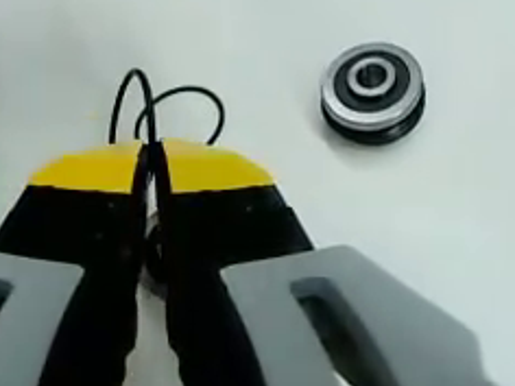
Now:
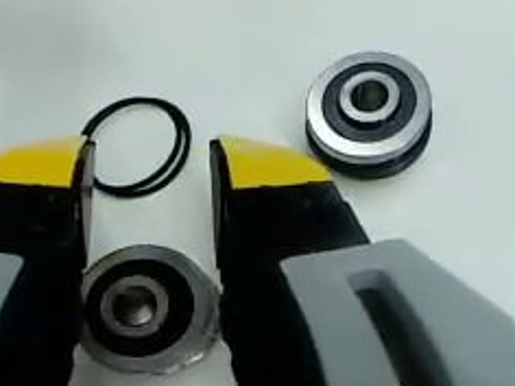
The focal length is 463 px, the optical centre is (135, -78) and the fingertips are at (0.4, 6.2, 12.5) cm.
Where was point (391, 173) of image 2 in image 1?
[391, 139]
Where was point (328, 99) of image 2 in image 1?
[338, 79]
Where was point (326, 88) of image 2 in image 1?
[337, 70]
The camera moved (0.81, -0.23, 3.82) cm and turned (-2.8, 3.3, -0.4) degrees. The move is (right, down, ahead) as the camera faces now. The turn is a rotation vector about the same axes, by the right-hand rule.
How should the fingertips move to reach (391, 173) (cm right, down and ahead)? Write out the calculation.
Match in image 1: (391, 139)
Lens distortion: too large to triangulate
Depth ≈ 11.2 cm
Right of the camera ≈ 8.0 cm
Down from the camera ≈ 7.8 cm
From the fingertips = (right, down, depth) − fingertips = (8.0, 7.8, 11.2) − (0.4, 6.2, 12.5) = (7.6, 1.6, -1.3) cm
Between the fingers? no
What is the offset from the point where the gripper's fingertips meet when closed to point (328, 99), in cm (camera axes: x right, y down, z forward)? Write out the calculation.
Match in image 1: (338, 79)
Lens distortion: large, but it has little effect on this depth
Corrected for the turn = (338, 79) rotated by (2.8, -3.3, 0.4) degrees = (303, 52)
Parallax in y = 52 − 99 = -47 px
Pixels from centre = 52 − (-78) = 130 px
Depth = (focal length × move down − pixels from centre × move ahead) / parallax = (463 × (-0.23) − 130 × 3.82) / (-47) = (-106.49 − 496.6) / (-47) = -603.09 / (-47) = 12.8 cm
Right of the camera ≈ 6.0 cm
Down from the camera ≈ 5.5 cm
From the fingertips = (right, down, depth) − fingertips = (6.0, 5.5, 12.8) − (0.4, 6.2, 12.5) = (5.6, -0.7, 0.3) cm
Between the fingers? no
